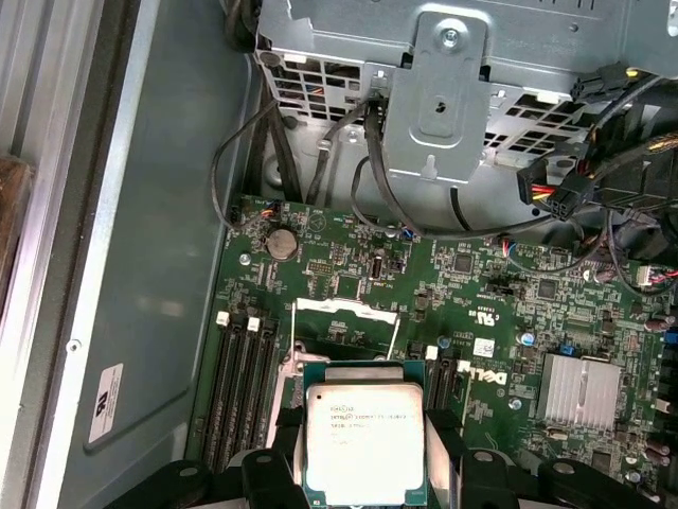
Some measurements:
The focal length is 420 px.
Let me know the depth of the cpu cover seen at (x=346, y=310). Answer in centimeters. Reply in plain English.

The camera is separated from the cpu cover seen at (x=346, y=310) by 28.4 centimeters.

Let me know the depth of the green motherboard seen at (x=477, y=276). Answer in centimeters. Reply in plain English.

The camera is separated from the green motherboard seen at (x=477, y=276) by 28.3 centimeters.

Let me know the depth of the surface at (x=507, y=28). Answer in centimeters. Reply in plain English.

The camera is separated from the surface at (x=507, y=28) by 20.8 centimeters.

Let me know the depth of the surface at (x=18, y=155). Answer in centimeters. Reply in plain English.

The camera is separated from the surface at (x=18, y=155) by 31.8 centimeters.

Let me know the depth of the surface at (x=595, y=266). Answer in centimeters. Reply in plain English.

The camera is separated from the surface at (x=595, y=266) by 28.0 centimeters.

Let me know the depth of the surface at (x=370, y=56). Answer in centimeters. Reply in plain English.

The camera is separated from the surface at (x=370, y=56) by 21.1 centimeters.

